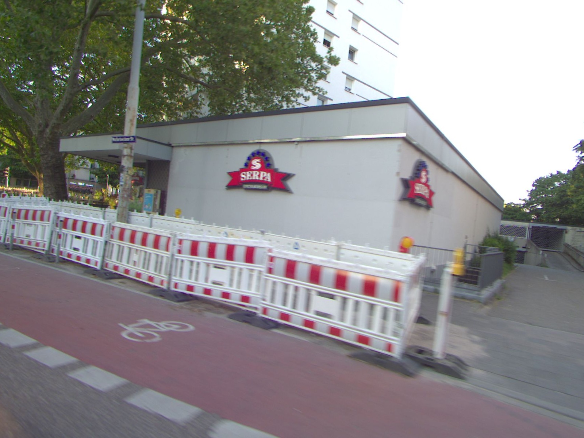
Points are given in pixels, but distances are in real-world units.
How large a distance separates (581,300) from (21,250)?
16.1m

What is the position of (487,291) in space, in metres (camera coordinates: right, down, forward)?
(5.03, 1.80, 8.96)

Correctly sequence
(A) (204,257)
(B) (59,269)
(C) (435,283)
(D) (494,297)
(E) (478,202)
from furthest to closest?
1. (E) (478,202)
2. (C) (435,283)
3. (D) (494,297)
4. (B) (59,269)
5. (A) (204,257)

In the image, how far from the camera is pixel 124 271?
727cm

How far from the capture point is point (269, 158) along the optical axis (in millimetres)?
10967

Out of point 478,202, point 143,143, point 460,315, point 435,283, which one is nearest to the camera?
point 460,315

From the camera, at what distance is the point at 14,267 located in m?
7.30

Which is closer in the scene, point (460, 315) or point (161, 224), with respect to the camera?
point (460, 315)

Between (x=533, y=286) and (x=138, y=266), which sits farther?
(x=533, y=286)

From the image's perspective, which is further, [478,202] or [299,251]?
[478,202]

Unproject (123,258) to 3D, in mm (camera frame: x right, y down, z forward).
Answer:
(-3349, 755, 7363)

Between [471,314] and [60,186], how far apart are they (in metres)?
17.6

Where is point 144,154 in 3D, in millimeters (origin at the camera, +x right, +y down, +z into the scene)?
(-5180, -2164, 13117)

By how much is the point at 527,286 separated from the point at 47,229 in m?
15.8

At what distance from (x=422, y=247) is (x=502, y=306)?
7.41 ft

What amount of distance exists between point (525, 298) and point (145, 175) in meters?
14.0

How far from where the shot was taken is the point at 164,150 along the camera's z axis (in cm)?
1370

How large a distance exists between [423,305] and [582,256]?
31584 millimetres

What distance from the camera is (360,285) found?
4.46 m

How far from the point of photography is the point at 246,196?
11.6 metres

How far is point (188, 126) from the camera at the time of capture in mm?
13401

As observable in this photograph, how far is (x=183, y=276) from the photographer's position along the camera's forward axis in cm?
899

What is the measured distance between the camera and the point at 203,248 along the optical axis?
6.10m
